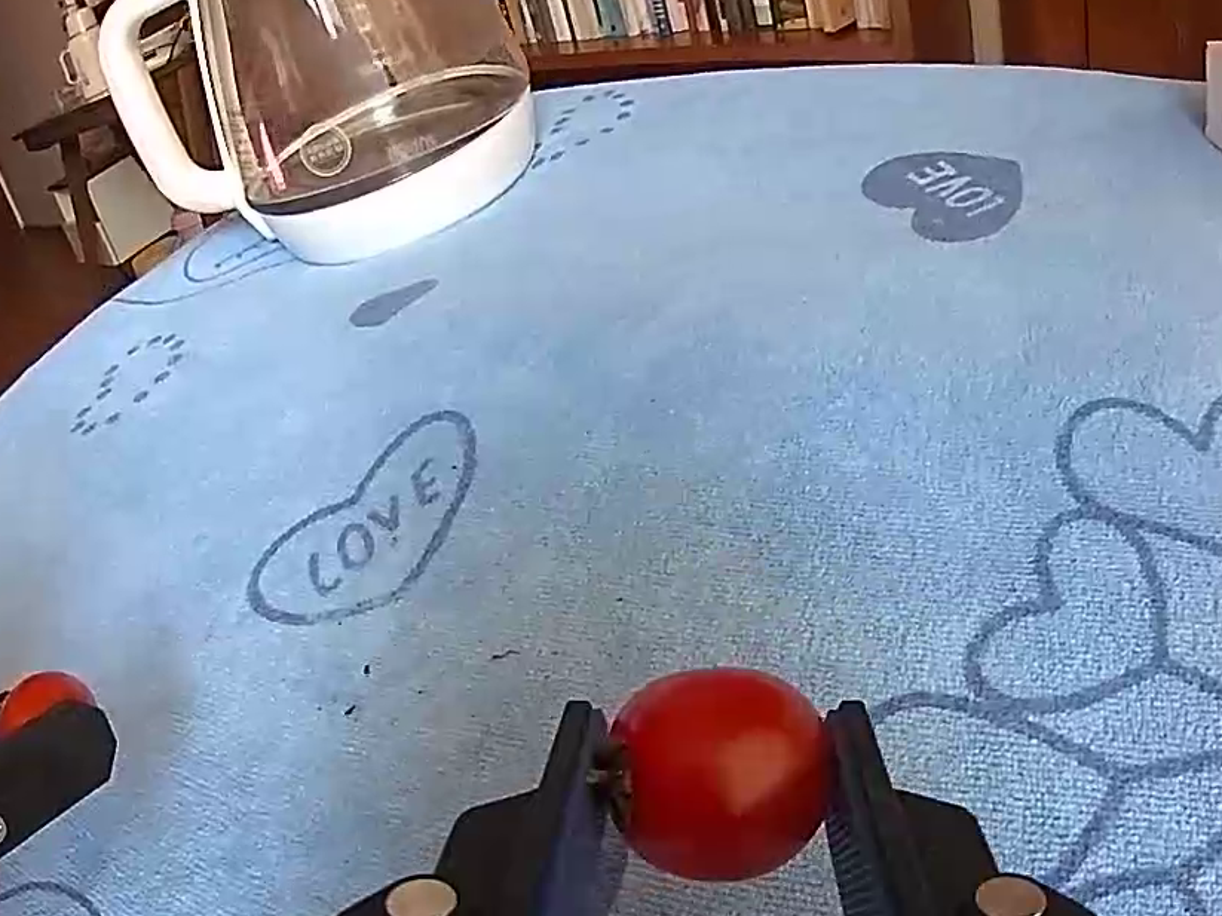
How much is the width of the tomato @ [729, 759]?
(1) 43 millimetres (2) 15 millimetres (3) 71 millimetres (4) 25 millimetres
Answer: (4)
What is the distance between the camera and the tomato @ [729, 759]?
(1) 54 millimetres (2) 107 millimetres
Answer: (2)
